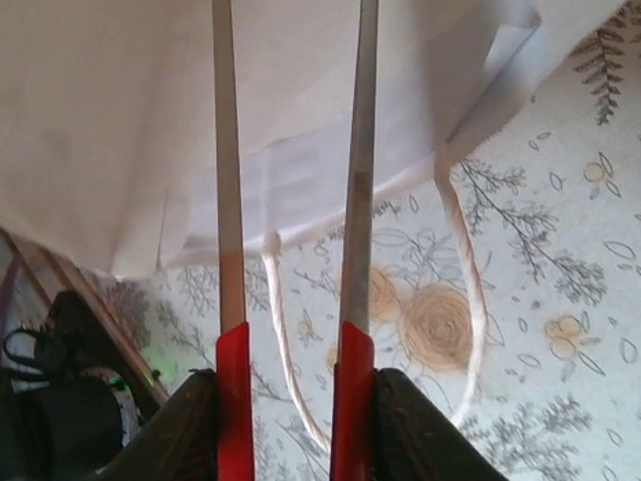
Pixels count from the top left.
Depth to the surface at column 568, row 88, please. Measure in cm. 22.3 cm
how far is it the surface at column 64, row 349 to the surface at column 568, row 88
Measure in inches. 14.4 in
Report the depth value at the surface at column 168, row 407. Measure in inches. 3.0 in
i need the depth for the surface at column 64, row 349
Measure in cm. 39.0 cm
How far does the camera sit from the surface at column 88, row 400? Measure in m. 0.326 m
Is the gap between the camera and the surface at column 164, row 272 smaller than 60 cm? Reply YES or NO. YES
